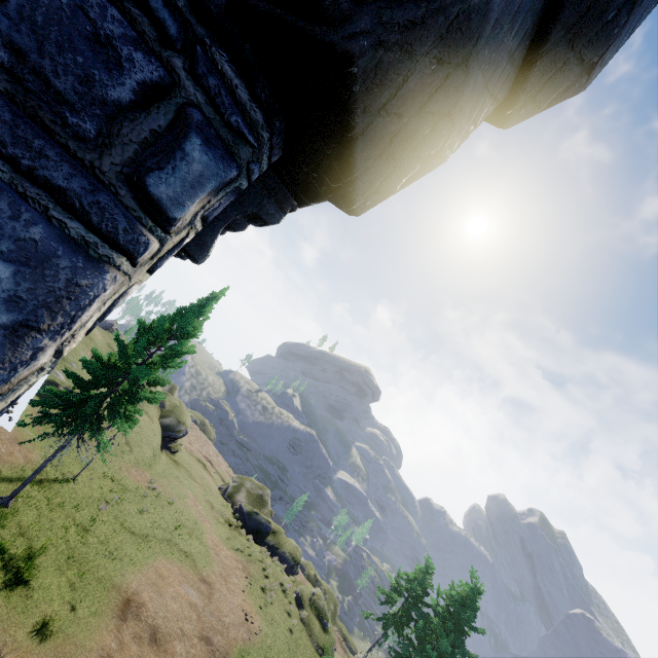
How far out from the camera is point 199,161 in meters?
1.49

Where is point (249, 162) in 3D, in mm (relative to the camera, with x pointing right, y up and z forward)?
(-412, 859, 1701)

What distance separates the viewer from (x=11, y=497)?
15891 mm

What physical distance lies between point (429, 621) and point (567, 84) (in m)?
35.0

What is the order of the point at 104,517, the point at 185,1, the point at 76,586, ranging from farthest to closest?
the point at 104,517, the point at 76,586, the point at 185,1

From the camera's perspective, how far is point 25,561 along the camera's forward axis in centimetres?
1464

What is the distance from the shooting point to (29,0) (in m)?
1.10

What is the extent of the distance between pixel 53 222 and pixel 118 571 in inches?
991

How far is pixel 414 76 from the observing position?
4.41 feet

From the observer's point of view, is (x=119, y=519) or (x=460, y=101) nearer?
(x=460, y=101)

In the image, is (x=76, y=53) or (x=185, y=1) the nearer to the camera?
(x=76, y=53)

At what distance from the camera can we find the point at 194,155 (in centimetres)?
146

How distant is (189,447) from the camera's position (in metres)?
62.8

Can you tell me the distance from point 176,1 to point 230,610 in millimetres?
32535

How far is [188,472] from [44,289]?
178ft

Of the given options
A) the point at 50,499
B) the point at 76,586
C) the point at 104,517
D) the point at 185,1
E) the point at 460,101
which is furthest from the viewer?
the point at 104,517

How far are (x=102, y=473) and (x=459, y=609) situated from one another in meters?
30.0

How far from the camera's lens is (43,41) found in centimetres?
113

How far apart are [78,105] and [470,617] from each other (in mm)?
34412

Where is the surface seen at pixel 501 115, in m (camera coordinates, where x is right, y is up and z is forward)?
(1.19, 1.48, 2.28)

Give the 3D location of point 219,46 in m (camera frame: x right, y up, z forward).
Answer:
(-0.46, 1.18, 1.37)

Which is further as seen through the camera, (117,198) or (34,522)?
(34,522)

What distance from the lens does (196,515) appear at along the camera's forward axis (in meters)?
35.1
